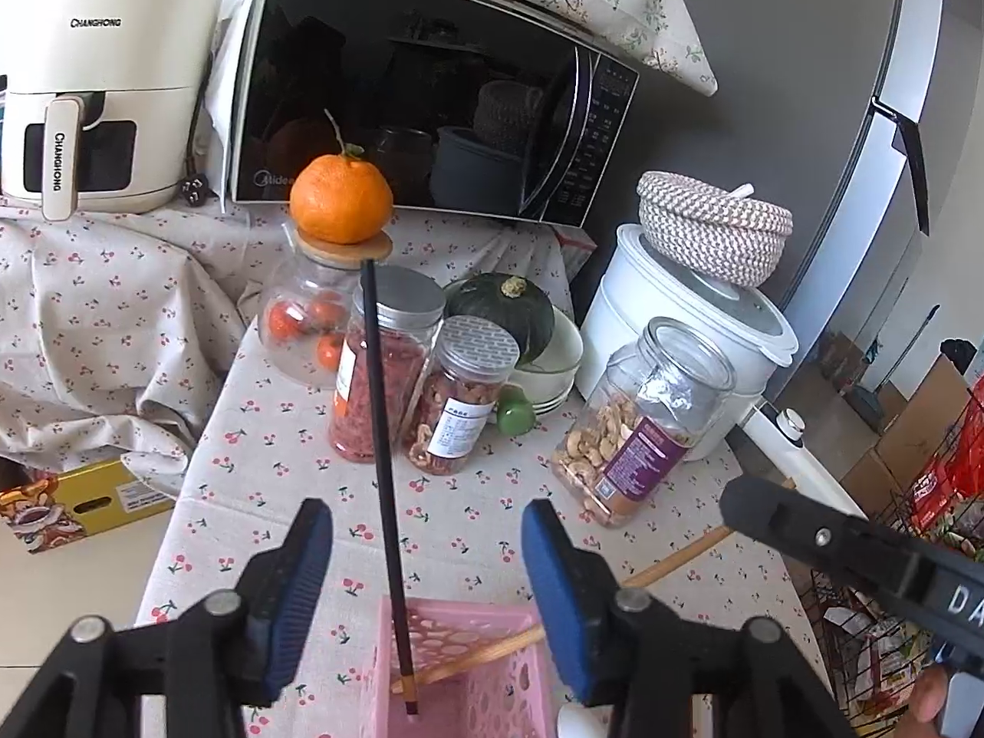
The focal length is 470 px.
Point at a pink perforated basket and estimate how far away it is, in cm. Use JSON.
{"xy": [494, 709], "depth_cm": 20.4}
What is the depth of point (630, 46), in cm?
39.2
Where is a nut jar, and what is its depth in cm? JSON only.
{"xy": [660, 391], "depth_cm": 31.6}
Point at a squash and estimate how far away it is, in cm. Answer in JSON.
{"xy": [515, 304], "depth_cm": 41.1}
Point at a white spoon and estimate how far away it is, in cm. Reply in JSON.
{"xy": [580, 730], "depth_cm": 23.7}
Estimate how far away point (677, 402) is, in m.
0.310
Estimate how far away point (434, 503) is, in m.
0.359
